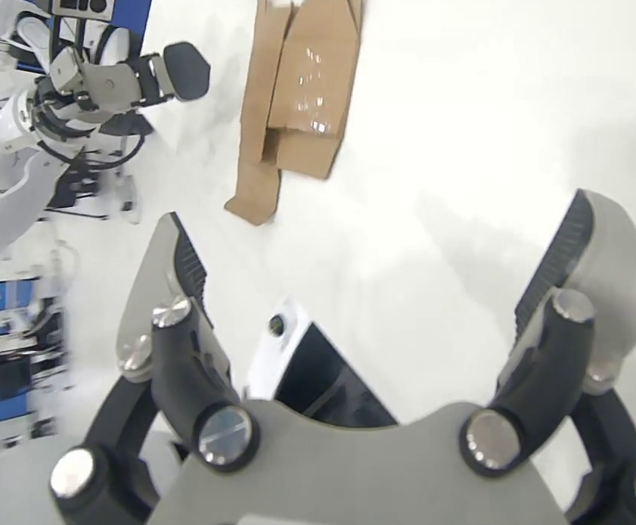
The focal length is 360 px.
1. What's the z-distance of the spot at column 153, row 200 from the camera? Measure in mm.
2692
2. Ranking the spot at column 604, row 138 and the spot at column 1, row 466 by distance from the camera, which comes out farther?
spot at column 1, row 466
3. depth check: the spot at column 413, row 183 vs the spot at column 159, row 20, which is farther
spot at column 159, row 20
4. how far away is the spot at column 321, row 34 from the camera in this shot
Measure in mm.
280
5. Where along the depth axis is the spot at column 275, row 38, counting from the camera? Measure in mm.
325
